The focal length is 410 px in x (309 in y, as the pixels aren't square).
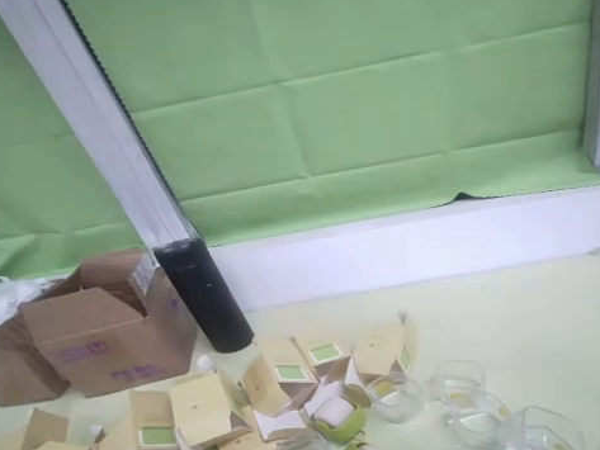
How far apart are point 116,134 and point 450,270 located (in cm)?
60.2

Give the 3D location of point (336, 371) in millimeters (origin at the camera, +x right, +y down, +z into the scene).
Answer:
(42, 222, 442)

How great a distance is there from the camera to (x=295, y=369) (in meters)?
0.44

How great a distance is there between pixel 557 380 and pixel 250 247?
48.2 cm

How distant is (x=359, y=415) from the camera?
38.3 centimetres

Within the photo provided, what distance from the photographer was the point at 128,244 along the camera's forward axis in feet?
2.55

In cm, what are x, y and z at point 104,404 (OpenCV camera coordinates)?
(-26.4, 32.2, 53.4)

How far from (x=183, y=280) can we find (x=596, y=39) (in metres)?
0.73

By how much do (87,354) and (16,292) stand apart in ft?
0.56

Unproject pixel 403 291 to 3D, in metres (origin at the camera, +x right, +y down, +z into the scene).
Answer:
(0.179, 0.152, 0.674)

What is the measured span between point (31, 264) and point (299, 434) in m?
0.73

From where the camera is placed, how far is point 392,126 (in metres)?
0.66

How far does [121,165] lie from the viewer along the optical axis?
65.3 centimetres

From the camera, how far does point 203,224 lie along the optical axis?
756 millimetres

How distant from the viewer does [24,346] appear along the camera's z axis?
54.8 centimetres

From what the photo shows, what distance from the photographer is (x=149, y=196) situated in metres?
0.68

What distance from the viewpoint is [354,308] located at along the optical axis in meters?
0.65
